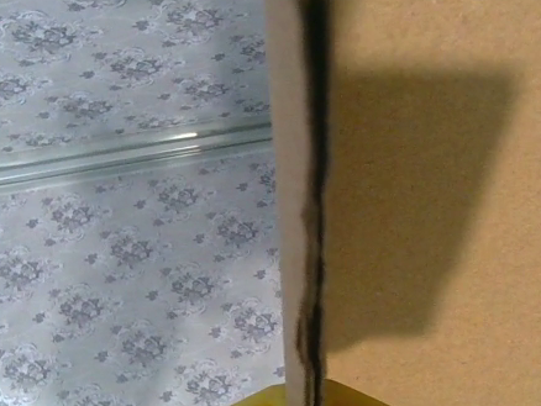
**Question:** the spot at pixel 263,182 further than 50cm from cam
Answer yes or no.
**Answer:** yes

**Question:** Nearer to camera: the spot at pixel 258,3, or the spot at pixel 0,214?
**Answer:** The spot at pixel 258,3, I think.

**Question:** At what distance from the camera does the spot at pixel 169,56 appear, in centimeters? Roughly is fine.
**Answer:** It's roughly 49cm from the lens.

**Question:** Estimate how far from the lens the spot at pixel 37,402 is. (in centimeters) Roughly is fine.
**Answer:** Approximately 53cm.

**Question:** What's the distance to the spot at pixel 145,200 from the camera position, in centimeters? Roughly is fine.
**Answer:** It's roughly 61cm from the lens.

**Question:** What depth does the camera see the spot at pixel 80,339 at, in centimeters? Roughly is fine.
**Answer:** It's about 55cm away.

